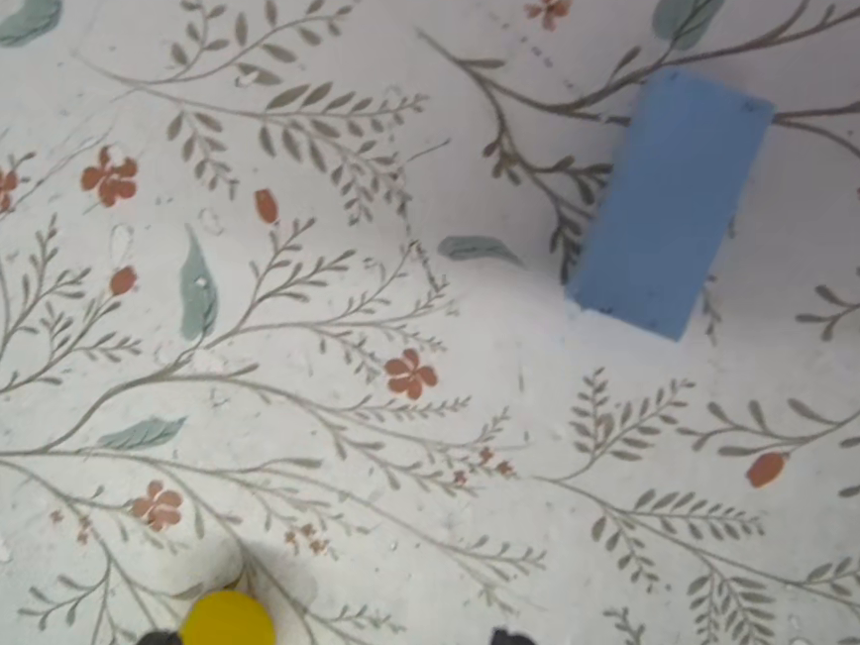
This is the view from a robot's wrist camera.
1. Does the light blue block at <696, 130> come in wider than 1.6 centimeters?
yep
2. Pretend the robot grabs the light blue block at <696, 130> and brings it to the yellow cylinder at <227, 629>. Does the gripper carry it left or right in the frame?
left
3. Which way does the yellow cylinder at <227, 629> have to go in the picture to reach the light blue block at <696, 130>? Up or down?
up
